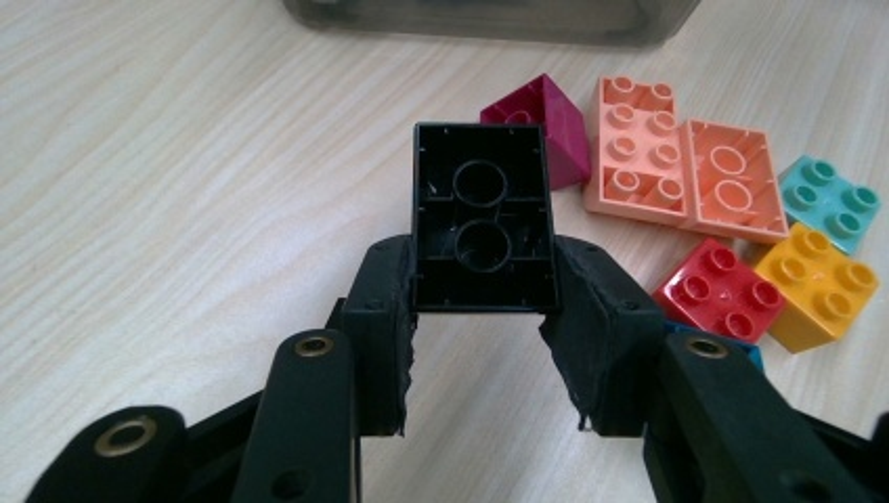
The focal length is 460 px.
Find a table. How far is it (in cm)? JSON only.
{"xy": [189, 189], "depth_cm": 17.3}
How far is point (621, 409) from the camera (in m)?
0.08
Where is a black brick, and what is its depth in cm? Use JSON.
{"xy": [483, 214], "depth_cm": 10.2}
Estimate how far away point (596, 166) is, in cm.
17.0
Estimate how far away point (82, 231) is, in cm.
16.2
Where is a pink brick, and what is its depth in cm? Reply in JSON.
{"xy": [630, 151], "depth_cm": 16.7}
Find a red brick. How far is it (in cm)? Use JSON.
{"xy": [724, 290], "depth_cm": 14.7}
